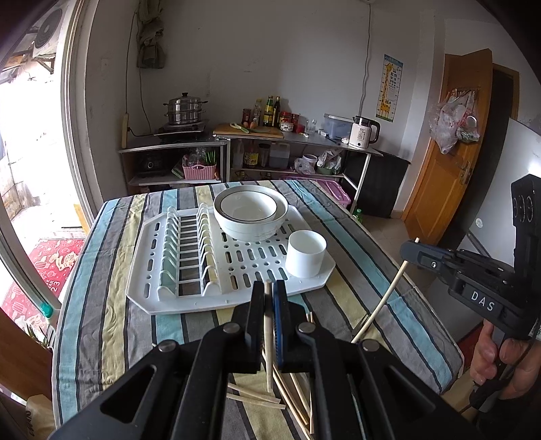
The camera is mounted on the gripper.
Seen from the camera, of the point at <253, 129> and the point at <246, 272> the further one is the point at <253, 129>.
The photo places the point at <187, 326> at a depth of 27.9 cm.
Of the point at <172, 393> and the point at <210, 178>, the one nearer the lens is the point at <172, 393>.
